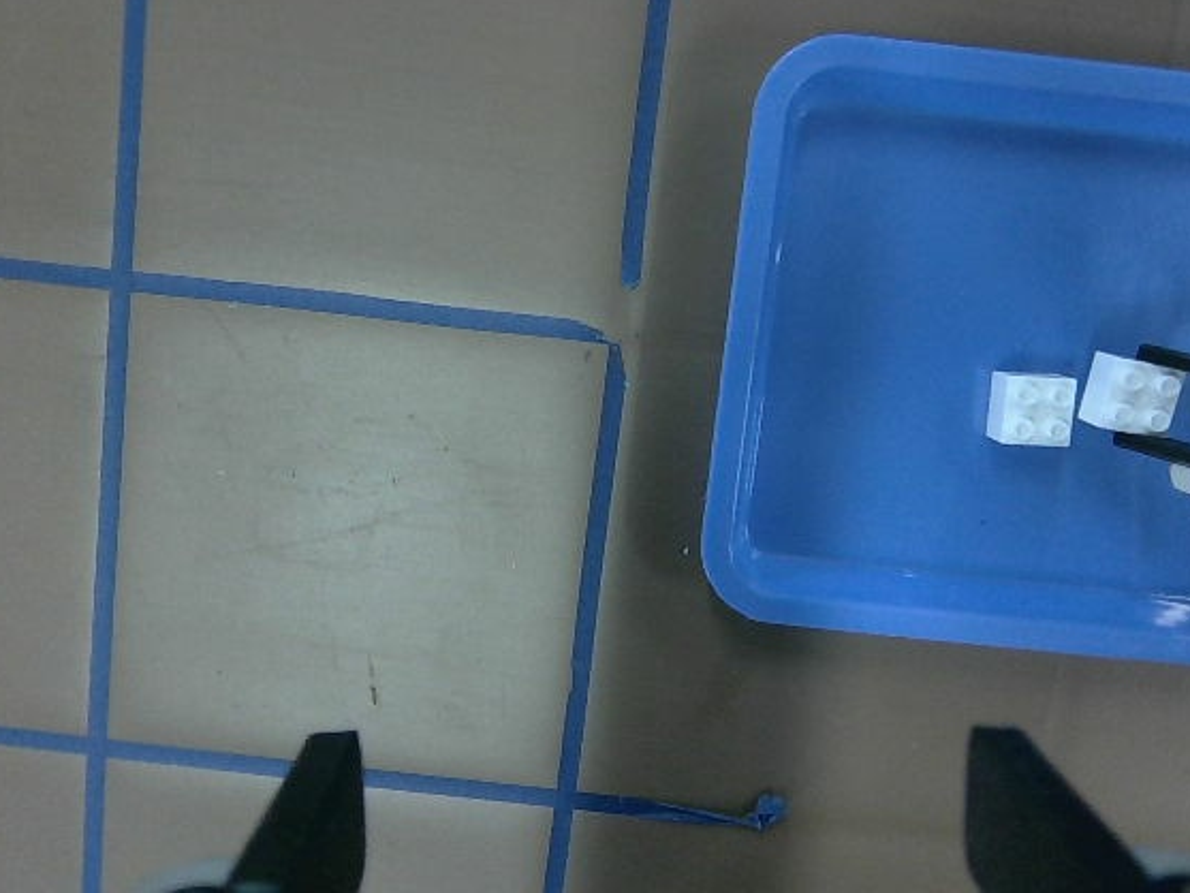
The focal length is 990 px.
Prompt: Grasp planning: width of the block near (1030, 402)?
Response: My estimate is 3.7 cm.

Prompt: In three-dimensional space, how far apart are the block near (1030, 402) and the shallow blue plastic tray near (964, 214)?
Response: It's about 9.3 cm.

